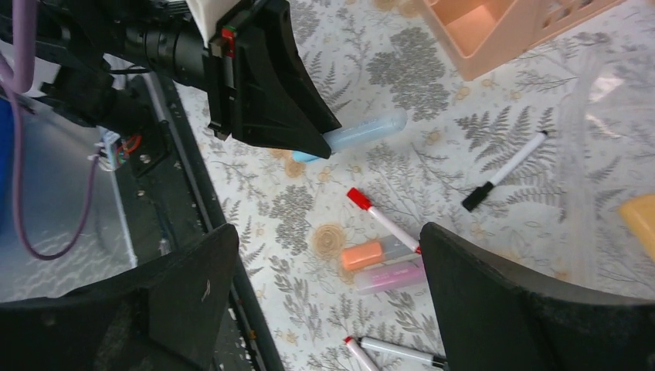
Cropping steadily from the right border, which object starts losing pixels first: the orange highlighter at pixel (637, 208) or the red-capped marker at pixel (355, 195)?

The orange highlighter.

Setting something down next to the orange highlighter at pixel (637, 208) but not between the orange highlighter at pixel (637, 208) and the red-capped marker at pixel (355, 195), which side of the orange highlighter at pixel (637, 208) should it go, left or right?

Right.

